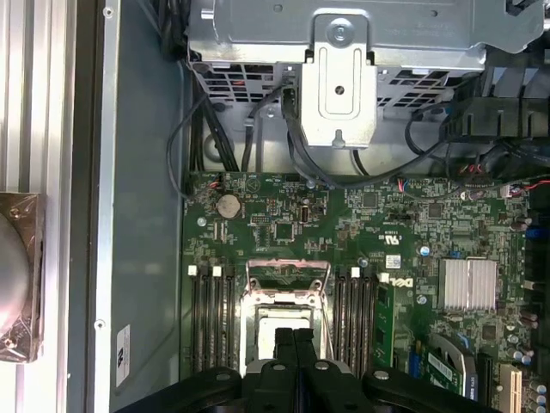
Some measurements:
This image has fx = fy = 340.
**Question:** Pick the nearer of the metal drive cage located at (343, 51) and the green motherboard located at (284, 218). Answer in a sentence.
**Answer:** Weighing the metal drive cage located at (343, 51) against the green motherboard located at (284, 218) for camera distance, the nearer is the metal drive cage.

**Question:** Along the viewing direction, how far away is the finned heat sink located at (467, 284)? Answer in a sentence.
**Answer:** Seen from the camera, the finned heat sink located at (467, 284) lies at a depth of 290 mm.

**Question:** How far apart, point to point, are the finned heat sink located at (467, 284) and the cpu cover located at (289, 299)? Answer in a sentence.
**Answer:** The real-world distance between the finned heat sink located at (467, 284) and the cpu cover located at (289, 299) is approximately 154 mm.

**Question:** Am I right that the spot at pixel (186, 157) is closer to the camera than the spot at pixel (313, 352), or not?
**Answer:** no

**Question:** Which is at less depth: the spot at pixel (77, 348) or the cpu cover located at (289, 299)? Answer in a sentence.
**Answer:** For the spot at pixel (77, 348) versus the cpu cover located at (289, 299), closer to the camera is the spot at pixel (77, 348).

